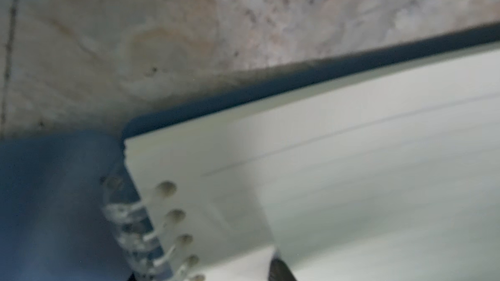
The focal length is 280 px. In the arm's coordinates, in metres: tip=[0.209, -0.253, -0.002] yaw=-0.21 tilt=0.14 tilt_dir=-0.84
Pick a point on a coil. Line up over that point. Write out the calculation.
Coil: pixel (142, 245)
Spot straight below the gripper: (209, 268)
Error right in the image ≈ -0.018 m
Error up in the image ≈ 0.026 m
Image right, in the arm's axes = (cos(yaw), sin(yaw)) = (cos(-0.21), sin(-0.21)) = (0.978, -0.208)
Image up, in the arm's axes = (-sin(yaw), cos(yaw)) = (0.208, 0.978)
Move = error right × image right + error up × image up = -0.018 × (0.978, -0.208) + 0.026 × (0.208, 0.978) = (-0.012, 0.029) m
Target = tip + move = (0.209, -0.253) + (-0.012, 0.029) = (0.197, -0.224) m
Length of the move = √((-0.012)² + 0.029²) = 0.031 m
Already lined up (within 0.02 m)? 0.031 ≥ 0.02, so no
